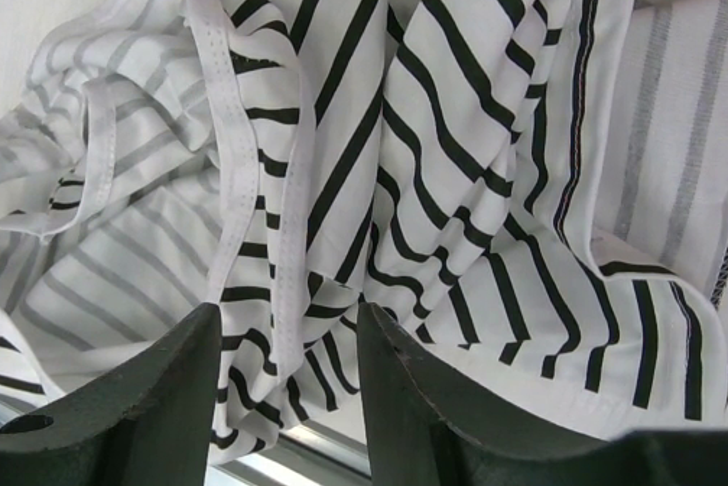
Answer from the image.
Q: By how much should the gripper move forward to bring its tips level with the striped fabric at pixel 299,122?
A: 6.5 cm
